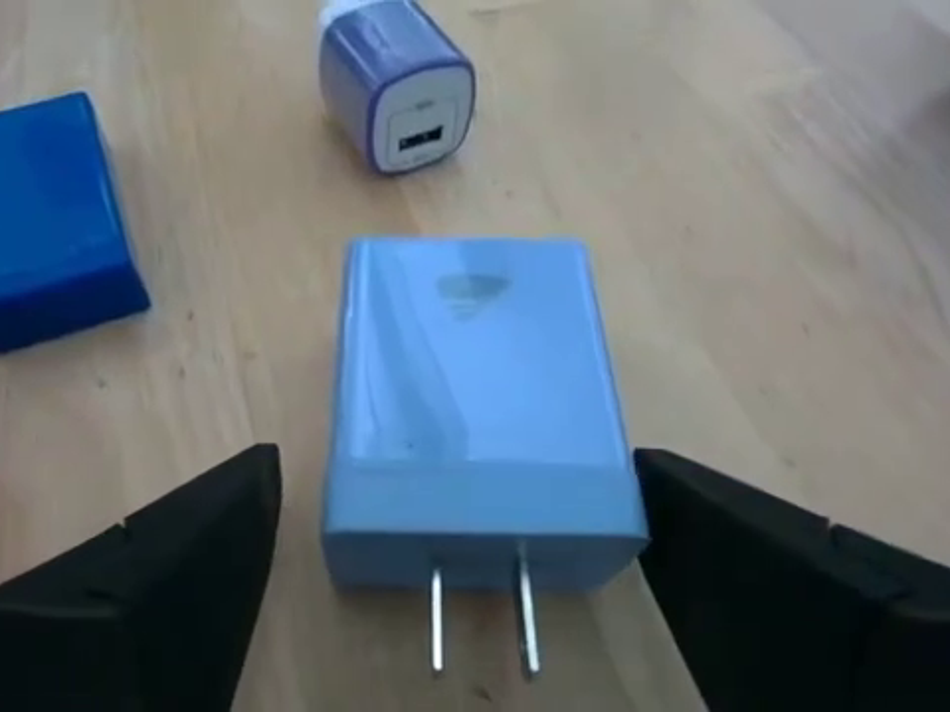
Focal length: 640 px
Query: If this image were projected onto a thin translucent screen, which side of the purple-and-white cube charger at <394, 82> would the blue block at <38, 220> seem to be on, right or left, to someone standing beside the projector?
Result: left
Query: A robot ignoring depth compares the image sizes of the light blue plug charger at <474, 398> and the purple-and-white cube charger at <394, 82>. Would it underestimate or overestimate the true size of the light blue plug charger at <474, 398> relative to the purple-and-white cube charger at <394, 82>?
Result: overestimate
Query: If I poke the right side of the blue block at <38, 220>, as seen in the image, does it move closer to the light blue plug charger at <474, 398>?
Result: no
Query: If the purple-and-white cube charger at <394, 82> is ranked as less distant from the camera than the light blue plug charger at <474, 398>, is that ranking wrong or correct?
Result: wrong
